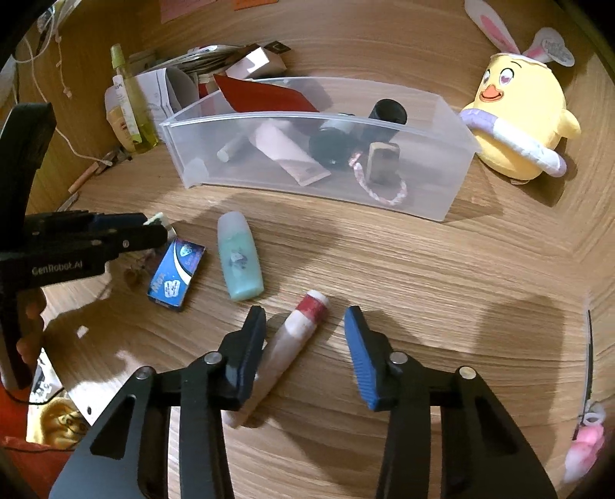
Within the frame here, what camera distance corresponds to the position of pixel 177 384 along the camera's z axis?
0.216 feet

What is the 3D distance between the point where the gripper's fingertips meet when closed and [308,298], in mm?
12

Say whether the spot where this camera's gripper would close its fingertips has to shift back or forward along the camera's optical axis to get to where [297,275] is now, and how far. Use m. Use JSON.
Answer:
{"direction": "forward", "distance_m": 0.020}

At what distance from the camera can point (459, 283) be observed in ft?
0.45

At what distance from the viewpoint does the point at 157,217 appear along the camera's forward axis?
17.2 centimetres

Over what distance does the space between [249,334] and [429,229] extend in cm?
15.3

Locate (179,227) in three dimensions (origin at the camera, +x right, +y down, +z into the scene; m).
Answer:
(-0.109, -0.024, 0.187)

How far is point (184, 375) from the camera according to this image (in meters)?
0.06

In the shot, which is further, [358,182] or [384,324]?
[358,182]

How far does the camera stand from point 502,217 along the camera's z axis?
17.3 centimetres

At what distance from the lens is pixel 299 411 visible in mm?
98

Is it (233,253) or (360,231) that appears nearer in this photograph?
(233,253)

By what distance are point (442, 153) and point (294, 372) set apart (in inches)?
6.24

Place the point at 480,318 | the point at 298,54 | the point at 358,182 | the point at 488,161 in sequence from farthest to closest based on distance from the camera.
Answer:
the point at 298,54 > the point at 488,161 > the point at 358,182 > the point at 480,318

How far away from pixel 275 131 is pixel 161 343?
163mm

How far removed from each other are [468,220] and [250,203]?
19.5 centimetres

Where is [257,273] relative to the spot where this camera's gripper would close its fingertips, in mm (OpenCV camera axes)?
(-28, -25, 10)

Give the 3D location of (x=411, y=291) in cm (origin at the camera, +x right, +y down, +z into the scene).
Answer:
(6.7, 2.3, 13.6)

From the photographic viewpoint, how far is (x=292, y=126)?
0.14 m

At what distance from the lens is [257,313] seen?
107 millimetres

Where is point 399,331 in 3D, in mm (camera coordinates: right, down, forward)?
(54, 43, 121)

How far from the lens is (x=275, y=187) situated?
201mm

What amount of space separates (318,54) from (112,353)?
0.46 m

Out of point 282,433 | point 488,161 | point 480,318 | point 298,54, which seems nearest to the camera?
point 282,433

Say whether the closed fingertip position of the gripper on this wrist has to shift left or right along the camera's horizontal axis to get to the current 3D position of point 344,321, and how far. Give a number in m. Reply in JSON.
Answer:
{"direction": "right", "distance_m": 0.022}

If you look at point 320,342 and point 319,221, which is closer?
point 320,342

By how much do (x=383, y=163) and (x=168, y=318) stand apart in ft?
0.59
